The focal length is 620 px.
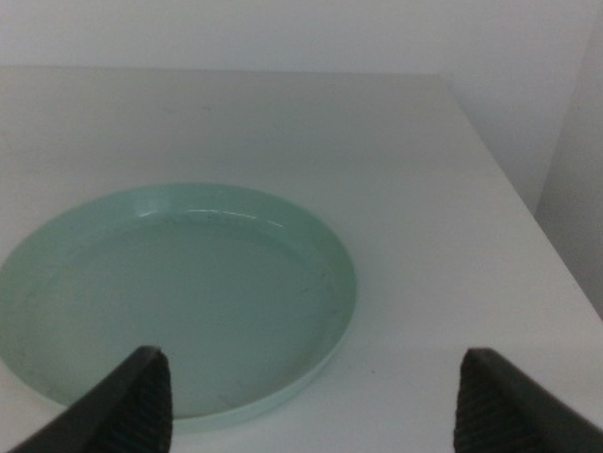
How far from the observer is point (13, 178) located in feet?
1.414

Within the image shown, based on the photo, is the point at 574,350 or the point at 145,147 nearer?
the point at 574,350

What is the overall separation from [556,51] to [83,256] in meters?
0.501

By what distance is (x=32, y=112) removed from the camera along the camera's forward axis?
1.716ft

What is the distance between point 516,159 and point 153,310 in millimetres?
498

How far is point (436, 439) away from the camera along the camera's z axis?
0.888 ft

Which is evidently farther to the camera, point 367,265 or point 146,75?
point 146,75

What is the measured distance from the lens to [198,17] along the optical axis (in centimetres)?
58.4

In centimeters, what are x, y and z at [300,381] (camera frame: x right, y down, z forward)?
(-0.1, 6.9, 27.9)

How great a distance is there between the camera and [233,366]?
298 mm

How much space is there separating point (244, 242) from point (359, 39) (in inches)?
12.17

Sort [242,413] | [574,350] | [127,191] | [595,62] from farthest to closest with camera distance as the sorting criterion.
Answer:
1. [595,62]
2. [127,191]
3. [574,350]
4. [242,413]

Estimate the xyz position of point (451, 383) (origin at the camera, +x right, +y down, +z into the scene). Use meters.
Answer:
(0.071, 0.074, 0.298)

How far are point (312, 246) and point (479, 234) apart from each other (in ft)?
0.365

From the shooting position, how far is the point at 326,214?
41.3cm

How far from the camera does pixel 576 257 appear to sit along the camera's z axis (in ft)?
2.100

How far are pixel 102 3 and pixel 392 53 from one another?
279mm

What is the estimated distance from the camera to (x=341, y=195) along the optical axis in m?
0.434

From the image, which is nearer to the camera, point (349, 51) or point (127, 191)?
point (127, 191)

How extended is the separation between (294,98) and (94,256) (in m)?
0.273

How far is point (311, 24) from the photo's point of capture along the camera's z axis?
0.595 m

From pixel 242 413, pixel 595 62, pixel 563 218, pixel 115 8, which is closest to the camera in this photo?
pixel 242 413

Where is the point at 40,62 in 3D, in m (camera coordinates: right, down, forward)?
(-0.253, -0.159, 0.598)
